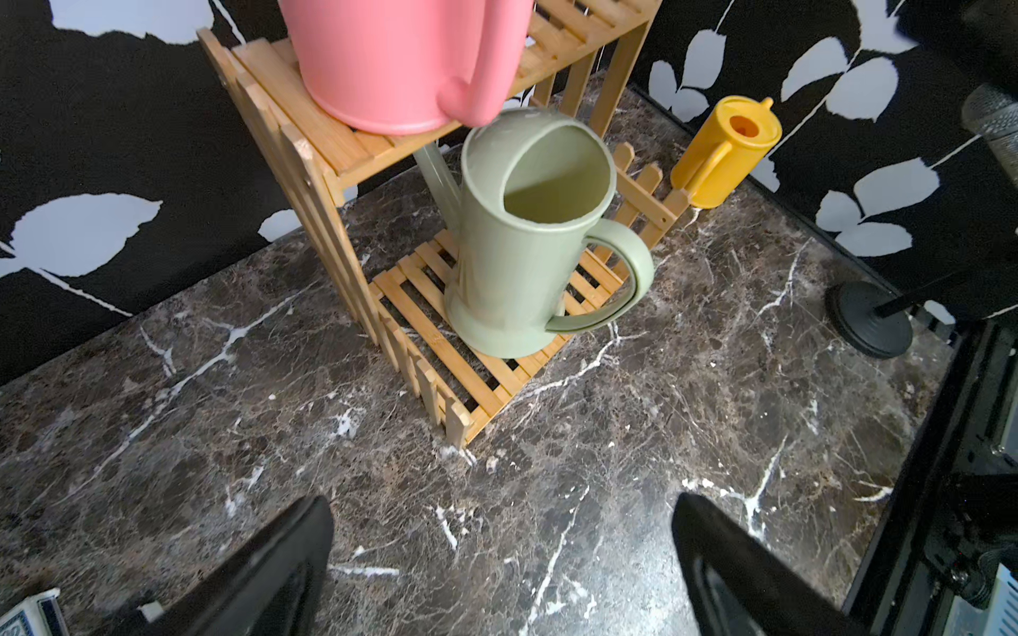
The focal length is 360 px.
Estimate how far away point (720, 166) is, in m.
0.504
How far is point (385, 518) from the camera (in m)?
0.348
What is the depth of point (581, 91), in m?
0.353
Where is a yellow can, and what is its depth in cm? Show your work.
Position in the image: (740, 131)
Opposite edges: (702, 126), (751, 170)
Span in pixels = √((751 − 702)² + (170 − 126)²) = 66 px
Actual span ≈ 9.1 cm
Depth = focal length × actual span ÷ span in pixels = 360 × 9.1 ÷ 66 = 49.6 cm
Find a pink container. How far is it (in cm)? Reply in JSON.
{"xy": [404, 64], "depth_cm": 15.1}
